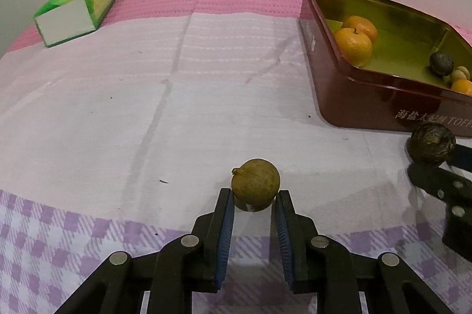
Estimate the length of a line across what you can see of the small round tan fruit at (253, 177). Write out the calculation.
Physical span ≈ 2.6 cm
Edge pixels: (247, 161), (265, 207)
Span in the image = √((265 − 247)² + (207 − 161)²) = 49 px
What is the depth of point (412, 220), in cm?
12.2
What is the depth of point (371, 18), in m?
0.256
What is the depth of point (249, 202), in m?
0.118
